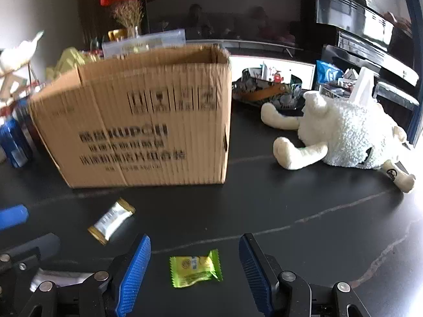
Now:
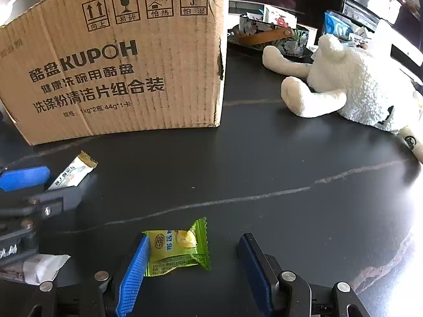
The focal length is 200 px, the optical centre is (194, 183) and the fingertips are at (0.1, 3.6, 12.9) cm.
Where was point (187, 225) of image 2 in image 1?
[206, 253]
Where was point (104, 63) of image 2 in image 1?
[142, 137]
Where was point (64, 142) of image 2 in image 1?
[102, 189]
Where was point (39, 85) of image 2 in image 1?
[87, 144]
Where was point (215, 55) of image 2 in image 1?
[222, 136]
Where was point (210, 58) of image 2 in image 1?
[218, 138]
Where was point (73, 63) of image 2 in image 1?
[117, 134]
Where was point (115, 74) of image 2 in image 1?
[150, 146]
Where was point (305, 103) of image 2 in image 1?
[291, 159]
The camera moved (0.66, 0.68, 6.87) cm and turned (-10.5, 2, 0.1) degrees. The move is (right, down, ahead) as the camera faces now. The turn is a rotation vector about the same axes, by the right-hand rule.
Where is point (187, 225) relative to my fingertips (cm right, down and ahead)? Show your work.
In image 1: (206, 253)
Lens distortion: too large to triangulate
Depth by eye ~ 13.5 cm
Right of the camera = (x - centre x) * depth / focal length = (187 - 194) * 13.5 / 200 = -0.5 cm
Down from the camera = (y - centre y) * depth / focal length = (225 - 183) * 13.5 / 200 = 2.8 cm
From the fingertips = (right, down, depth) - fingertips = (-0.5, 2.8, 13.5) - (0.1, 3.6, 12.9) = (-0.6, -0.8, 0.6) cm
Between the fingers? maybe
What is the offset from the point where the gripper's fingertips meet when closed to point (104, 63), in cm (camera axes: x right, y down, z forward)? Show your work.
In image 1: (142, 137)
Lens distortion: too large to triangulate
Depth by eye ~ 12.0 cm
Right of the camera ~ -6.8 cm
Down from the camera ~ -9.1 cm
From the fingertips = (right, down, depth) - fingertips = (-6.8, -9.1, 12.0) - (0.1, 3.6, 12.9) = (-6.9, -12.7, -0.9) cm
Between the fingers? no
